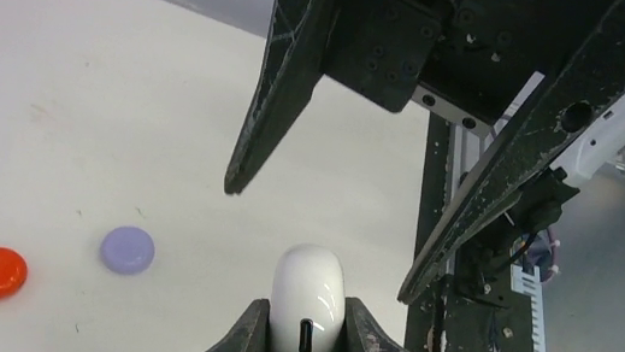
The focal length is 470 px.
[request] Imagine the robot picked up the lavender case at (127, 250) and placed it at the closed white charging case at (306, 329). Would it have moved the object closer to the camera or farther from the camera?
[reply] closer
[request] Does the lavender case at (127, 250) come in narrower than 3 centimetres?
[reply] nope
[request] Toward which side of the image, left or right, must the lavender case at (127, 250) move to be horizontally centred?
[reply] right
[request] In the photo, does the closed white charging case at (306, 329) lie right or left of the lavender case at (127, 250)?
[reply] right
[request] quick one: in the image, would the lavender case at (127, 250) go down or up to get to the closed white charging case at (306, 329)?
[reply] down
